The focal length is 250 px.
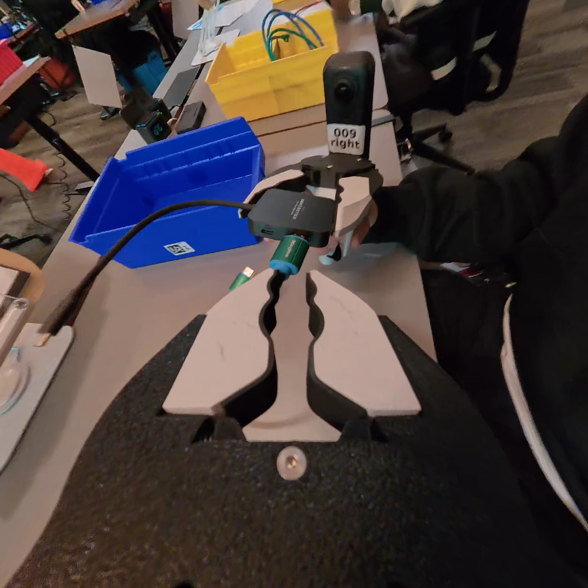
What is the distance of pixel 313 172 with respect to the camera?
24.9 centimetres

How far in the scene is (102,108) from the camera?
10.260 feet

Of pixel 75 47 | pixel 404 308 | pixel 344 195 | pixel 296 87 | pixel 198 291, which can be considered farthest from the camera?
pixel 75 47

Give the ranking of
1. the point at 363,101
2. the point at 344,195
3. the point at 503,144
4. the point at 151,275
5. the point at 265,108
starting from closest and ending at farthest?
the point at 344,195, the point at 363,101, the point at 151,275, the point at 265,108, the point at 503,144

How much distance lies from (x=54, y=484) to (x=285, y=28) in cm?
96.9

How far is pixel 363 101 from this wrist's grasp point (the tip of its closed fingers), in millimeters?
196

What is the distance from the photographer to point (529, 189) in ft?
0.920

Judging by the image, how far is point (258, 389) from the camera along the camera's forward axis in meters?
0.068

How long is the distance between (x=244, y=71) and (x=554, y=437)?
0.761 meters

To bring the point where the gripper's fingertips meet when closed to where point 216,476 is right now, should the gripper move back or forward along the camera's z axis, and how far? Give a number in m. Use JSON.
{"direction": "back", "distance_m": 0.096}

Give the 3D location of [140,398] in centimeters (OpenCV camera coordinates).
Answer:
(-4.0, 2.7, 6.5)

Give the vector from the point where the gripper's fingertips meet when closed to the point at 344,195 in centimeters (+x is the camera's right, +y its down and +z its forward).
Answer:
(4.0, -6.7, 5.3)

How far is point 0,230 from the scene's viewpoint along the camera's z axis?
226.0 centimetres

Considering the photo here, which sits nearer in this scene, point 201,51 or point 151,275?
point 151,275

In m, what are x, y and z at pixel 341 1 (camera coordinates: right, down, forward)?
(0.139, -0.846, 0.715)

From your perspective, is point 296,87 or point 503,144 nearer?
point 296,87

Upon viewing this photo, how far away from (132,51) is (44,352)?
11.640 feet

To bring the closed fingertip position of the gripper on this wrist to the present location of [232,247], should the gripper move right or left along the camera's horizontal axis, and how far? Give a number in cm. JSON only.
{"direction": "left", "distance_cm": 10.5}

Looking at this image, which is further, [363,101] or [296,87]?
[296,87]

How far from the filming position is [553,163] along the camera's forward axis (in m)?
0.264

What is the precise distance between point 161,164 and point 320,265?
0.389m

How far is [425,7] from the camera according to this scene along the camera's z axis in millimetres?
629

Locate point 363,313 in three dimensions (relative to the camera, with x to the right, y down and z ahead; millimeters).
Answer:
(27, 7, 95)

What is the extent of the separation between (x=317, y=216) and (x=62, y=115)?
16.766 feet

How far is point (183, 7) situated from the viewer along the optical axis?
282.5cm

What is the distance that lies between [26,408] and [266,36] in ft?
2.770

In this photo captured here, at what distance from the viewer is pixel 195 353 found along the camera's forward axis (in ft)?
0.255
